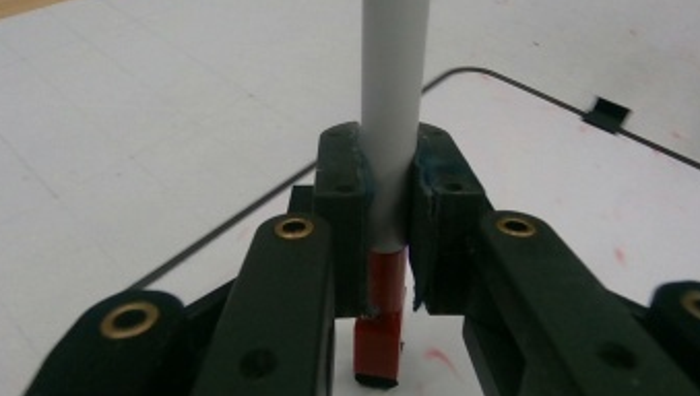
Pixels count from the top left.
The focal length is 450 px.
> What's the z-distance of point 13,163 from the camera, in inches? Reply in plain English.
From where the picture was taken, point 13,163 is about 6.9 in away.
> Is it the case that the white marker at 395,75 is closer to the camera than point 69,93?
Yes.
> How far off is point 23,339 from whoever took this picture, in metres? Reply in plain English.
The range from the camera to point 23,339 is 0.128 m.
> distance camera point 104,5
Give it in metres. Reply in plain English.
The distance between the lens and point 104,5 is 0.266 m.
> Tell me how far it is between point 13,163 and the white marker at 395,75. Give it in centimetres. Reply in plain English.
Between point 13,163 and the white marker at 395,75, the distance is 16.6 cm.
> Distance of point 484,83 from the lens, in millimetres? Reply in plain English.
Point 484,83 is at a depth of 219 mm.
